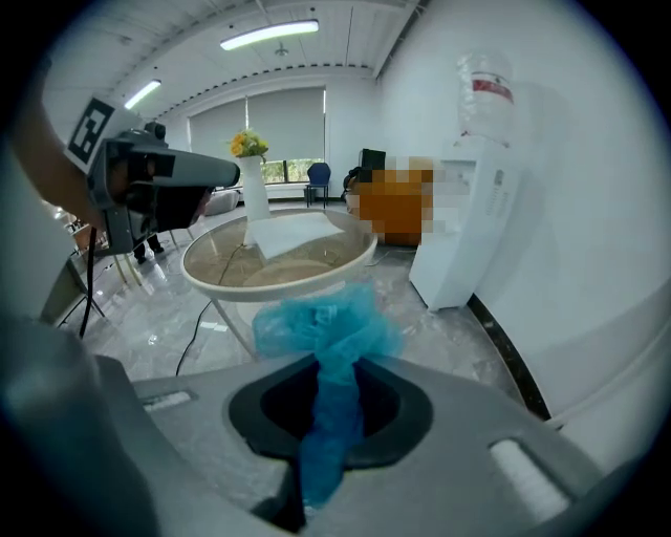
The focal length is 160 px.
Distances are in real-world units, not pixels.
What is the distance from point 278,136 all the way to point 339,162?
4.866 ft

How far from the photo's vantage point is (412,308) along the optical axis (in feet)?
2.681

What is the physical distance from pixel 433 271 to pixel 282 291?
0.778 m

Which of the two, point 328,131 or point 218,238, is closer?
point 218,238

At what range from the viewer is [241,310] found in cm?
51.0

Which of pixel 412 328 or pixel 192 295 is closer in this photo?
pixel 412 328

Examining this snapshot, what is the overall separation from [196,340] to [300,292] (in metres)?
0.749

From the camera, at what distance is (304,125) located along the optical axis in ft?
8.692

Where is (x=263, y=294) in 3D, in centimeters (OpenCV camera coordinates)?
(-12.2, 4.3, 24.9)

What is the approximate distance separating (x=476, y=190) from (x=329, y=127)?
3407mm

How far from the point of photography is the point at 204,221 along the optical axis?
2373 millimetres

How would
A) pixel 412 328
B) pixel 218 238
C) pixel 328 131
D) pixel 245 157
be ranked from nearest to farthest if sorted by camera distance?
1. pixel 245 157
2. pixel 218 238
3. pixel 412 328
4. pixel 328 131

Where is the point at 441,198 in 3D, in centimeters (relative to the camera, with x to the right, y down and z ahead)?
(53.1, -35.4, 67.5)

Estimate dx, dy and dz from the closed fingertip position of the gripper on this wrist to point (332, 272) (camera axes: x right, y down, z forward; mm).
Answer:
(0, -46, 189)

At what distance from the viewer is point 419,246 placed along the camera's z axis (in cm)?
88.4

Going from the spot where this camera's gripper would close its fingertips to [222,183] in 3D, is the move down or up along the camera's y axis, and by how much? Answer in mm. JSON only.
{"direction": "up", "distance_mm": 133}

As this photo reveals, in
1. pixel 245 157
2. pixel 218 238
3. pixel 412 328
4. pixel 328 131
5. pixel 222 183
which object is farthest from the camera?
pixel 328 131

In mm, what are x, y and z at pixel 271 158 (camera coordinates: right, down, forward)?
(-1491, -2496, 3019)

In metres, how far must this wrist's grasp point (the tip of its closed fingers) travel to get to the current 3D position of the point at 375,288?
0.890

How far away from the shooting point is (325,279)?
11.30 inches

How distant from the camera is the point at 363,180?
1910 millimetres

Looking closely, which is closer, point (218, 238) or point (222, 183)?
point (222, 183)

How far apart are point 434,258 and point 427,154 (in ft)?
3.726

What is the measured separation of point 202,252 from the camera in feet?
1.369

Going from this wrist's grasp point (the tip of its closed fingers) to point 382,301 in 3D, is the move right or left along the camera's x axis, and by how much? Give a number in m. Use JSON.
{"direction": "right", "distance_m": 0.264}

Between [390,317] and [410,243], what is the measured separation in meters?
0.969

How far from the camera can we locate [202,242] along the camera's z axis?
1.463ft
